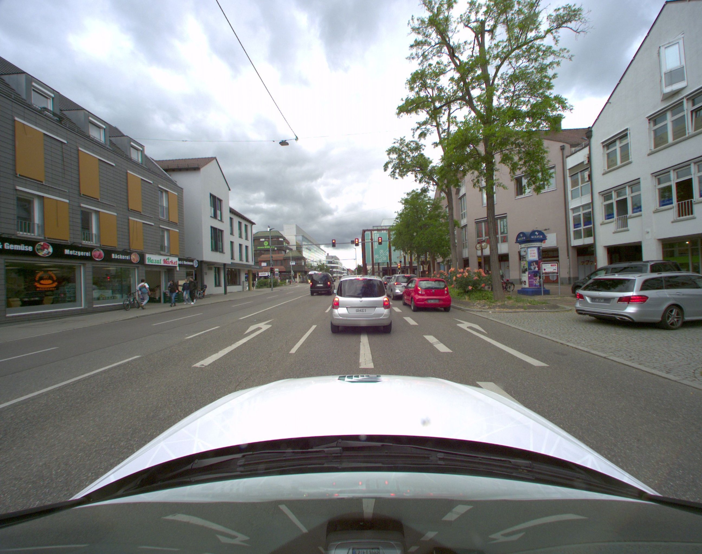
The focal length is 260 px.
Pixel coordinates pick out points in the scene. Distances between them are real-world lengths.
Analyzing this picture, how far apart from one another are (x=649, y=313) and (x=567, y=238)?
1992cm

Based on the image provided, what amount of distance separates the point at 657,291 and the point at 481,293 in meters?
7.28

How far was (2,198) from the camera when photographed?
33.4ft

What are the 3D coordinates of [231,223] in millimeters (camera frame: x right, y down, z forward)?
(-16538, -6878, 35071)

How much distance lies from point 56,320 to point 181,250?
9734mm

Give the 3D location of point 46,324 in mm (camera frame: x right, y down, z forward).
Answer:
(-12786, 1987, 10846)

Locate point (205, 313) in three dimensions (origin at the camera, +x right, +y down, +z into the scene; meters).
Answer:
(-7.10, 1.77, 12.40)

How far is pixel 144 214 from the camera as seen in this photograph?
674 inches

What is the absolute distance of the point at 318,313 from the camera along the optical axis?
35.8 feet

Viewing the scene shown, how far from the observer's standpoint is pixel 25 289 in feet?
50.3

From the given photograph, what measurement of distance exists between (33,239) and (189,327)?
9.35m

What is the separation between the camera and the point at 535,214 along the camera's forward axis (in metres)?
24.8

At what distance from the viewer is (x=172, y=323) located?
9.60 m

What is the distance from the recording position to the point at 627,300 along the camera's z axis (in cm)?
703

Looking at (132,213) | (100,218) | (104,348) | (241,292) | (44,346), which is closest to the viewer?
(104,348)

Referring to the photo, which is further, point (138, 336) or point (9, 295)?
point (9, 295)

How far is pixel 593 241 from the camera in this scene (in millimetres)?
20722

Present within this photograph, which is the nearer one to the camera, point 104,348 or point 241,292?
point 104,348

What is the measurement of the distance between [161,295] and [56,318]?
7407 millimetres

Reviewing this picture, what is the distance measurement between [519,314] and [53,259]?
65.2 feet

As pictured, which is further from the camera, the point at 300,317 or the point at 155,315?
the point at 155,315

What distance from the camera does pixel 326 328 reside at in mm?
7732

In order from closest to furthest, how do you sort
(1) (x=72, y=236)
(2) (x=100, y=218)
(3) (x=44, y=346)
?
(3) (x=44, y=346), (1) (x=72, y=236), (2) (x=100, y=218)
